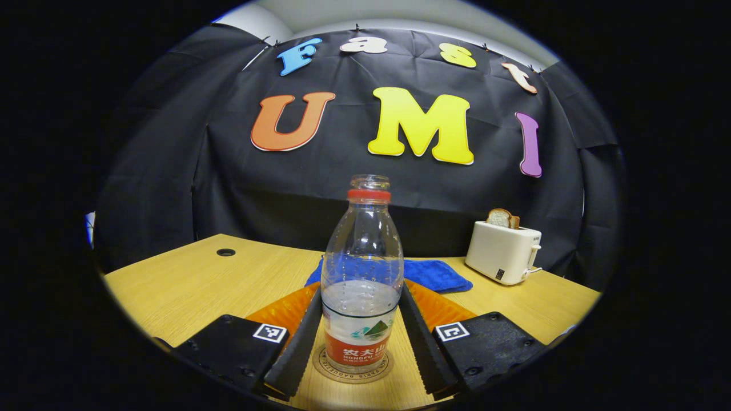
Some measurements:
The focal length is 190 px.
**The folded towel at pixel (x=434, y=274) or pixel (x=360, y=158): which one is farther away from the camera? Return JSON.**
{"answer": "pixel (x=360, y=158)"}

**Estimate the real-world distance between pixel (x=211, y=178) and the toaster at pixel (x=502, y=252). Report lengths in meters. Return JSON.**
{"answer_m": 0.908}

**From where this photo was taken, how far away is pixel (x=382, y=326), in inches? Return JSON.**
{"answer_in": 3.9}

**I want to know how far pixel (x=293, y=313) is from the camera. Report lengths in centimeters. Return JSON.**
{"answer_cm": 8.8}

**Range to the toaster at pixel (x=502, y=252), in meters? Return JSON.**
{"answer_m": 0.312}

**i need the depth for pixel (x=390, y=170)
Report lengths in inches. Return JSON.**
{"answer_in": 17.9}

